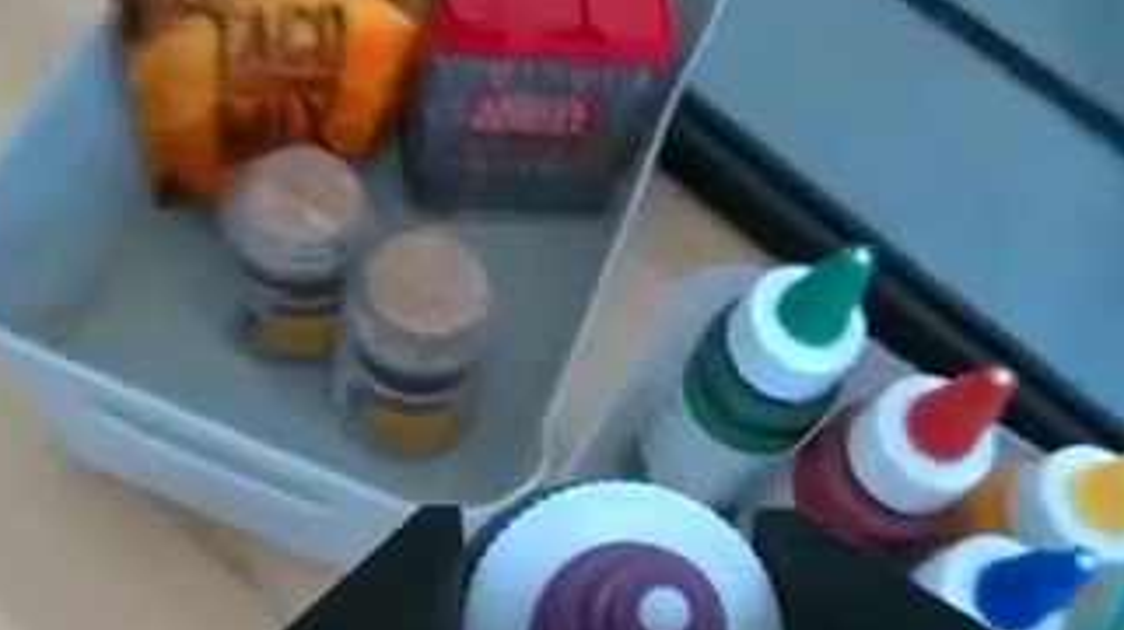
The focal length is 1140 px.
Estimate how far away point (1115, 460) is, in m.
0.235
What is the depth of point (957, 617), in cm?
8.1
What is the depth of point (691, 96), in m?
0.378
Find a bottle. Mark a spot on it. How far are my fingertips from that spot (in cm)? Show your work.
Where the fingertips would meet: pixel (621, 564), depth ≈ 10.9 cm
Bottle: pixel (775, 355), depth ≈ 24.8 cm
Forward = object depth − fingertip depth = 24.8 − 10.9 = 13.9 cm
Right of the fingertips ≈ 4.7 cm
Down from the fingertips ≈ -2.2 cm
Straight-line distance = √(forward² + right² + down²) = √(13.9² + 4.7² + (-2.2)²) = 14.8 cm
